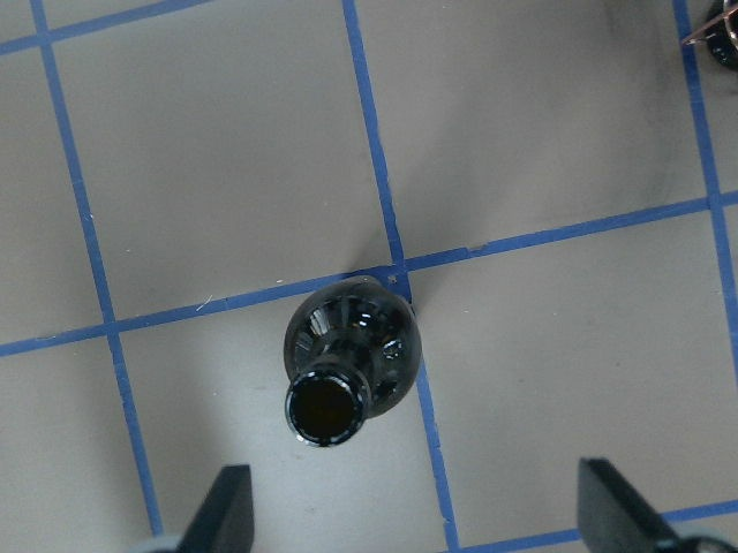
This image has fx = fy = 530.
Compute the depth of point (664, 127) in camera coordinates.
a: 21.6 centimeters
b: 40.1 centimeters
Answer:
b
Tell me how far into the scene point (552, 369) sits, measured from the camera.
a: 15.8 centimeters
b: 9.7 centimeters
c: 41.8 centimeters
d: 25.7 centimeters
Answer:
c
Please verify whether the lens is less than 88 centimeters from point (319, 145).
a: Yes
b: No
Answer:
a
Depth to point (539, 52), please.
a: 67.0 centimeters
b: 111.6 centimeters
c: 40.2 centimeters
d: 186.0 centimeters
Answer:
c
